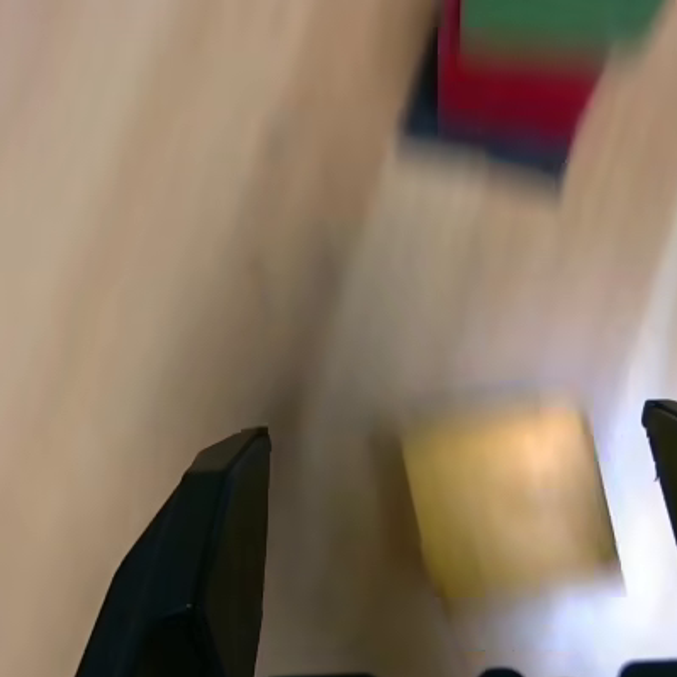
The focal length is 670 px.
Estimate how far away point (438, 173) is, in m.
0.195
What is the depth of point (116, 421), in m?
0.192
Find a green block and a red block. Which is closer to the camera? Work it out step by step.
Green block: pixel (506, 26), depth: about 15.2 cm
Red block: pixel (487, 97), depth: about 17.8 cm
Compare the depths: 15.2 < 17.8
Closer: green block
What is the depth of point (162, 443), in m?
0.190
